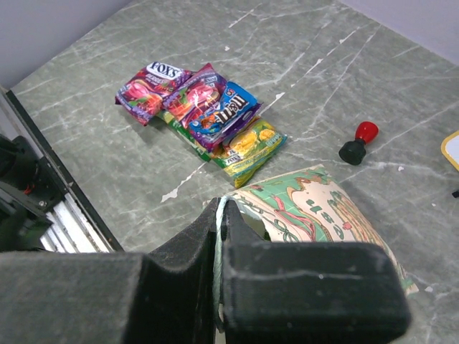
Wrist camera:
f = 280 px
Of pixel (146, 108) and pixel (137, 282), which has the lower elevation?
pixel (146, 108)
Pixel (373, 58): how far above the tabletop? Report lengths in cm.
0.0
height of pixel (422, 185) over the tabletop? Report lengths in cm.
0.0
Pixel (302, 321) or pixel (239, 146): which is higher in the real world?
pixel (302, 321)
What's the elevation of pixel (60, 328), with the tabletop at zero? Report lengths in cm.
45.3
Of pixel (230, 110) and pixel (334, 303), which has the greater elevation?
pixel (334, 303)
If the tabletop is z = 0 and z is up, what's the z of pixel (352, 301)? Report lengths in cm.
44.5
